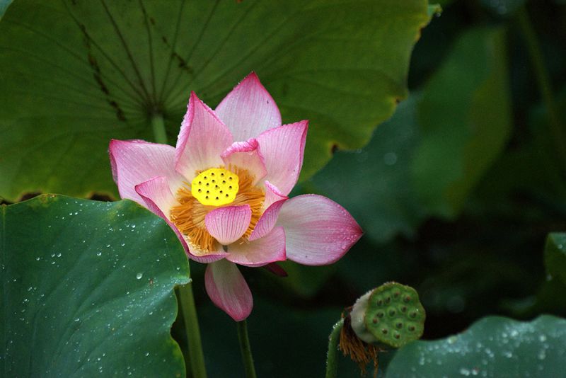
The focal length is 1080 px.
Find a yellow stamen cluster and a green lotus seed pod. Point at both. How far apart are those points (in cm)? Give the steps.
Yellow stamen cluster: pixel (199, 210), depth ≈ 83.1 cm
Green lotus seed pod: pixel (390, 315), depth ≈ 72.2 cm
Difference in the image plane ≈ 15.2 cm
Depth difference = 83.1 - 72.2 = 10.9 cm
Straight-line distance = √(difference in the image plane² + depth difference²) = √(15.2² + 10.9²) = 18.7 cm
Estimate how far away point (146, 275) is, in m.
0.741
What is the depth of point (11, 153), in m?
0.918
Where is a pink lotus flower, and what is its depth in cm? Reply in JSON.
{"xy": [234, 192], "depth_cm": 82.2}
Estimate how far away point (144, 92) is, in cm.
89.6
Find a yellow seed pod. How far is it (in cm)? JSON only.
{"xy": [215, 187], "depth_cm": 82.5}
